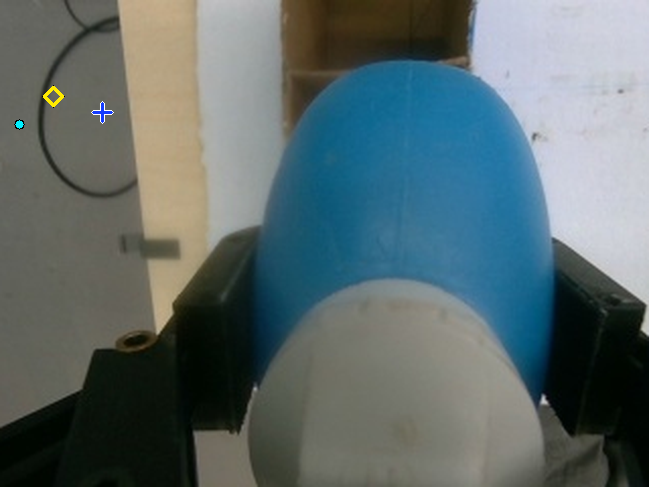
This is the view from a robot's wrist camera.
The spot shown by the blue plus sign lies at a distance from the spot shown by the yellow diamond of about 13.1 cm.
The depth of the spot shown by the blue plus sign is 108.0 cm.
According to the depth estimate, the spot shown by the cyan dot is 112.6 cm from the camera.
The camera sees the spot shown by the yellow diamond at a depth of 109.3 cm.
